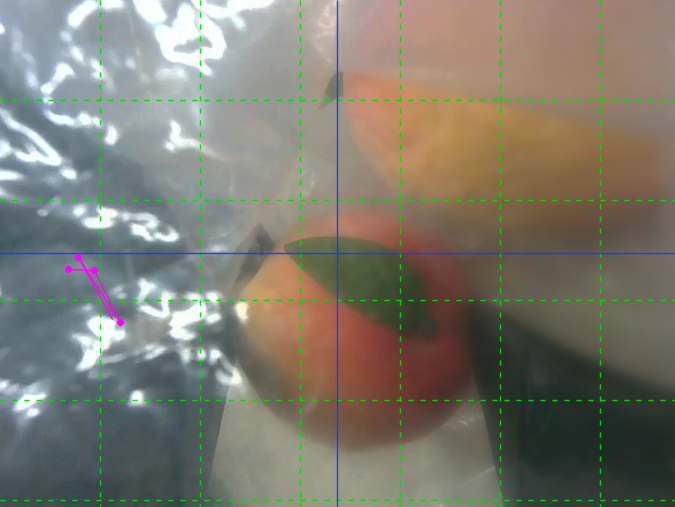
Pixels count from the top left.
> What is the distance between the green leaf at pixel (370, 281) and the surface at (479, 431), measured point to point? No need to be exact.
80mm
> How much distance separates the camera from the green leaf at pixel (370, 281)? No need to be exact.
118mm
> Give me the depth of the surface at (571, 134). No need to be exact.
111mm
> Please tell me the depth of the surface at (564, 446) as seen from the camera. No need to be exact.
79mm
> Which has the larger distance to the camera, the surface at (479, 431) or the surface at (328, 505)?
the surface at (328, 505)
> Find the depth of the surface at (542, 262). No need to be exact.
138mm
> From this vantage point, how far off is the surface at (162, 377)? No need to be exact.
94mm
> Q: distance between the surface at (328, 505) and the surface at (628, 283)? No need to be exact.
180mm
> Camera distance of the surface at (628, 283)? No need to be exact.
120mm
